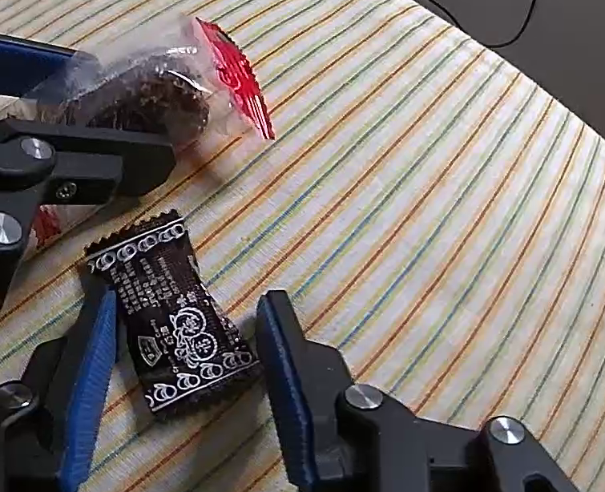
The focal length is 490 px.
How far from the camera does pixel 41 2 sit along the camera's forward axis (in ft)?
0.55

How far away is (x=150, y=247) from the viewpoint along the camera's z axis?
0.12 meters

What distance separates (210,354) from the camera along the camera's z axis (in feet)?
0.37

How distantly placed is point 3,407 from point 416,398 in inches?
3.86

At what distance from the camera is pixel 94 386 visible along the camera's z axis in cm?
8.5

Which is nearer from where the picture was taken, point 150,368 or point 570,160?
point 150,368

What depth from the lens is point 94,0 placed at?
17.4 cm

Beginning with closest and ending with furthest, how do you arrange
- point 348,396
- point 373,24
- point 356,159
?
point 348,396 → point 356,159 → point 373,24

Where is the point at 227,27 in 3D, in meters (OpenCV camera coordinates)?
(-0.027, -0.084, 0.176)

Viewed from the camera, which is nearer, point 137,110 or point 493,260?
point 137,110

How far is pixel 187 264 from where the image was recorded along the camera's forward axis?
0.12 metres

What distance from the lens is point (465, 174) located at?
6.36 inches

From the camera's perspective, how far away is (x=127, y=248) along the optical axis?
0.405 feet

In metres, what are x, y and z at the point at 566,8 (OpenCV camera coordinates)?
(0.282, -0.218, 0.405)

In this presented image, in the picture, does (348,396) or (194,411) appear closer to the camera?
(348,396)

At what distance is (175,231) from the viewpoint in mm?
128

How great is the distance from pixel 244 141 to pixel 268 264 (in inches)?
1.68

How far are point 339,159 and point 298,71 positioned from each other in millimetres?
40

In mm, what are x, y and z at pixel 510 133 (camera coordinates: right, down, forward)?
(81, -39, 174)

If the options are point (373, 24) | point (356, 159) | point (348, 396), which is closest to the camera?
point (348, 396)

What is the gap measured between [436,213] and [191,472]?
0.10 meters

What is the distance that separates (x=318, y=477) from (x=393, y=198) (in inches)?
3.89

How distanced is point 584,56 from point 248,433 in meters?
0.50
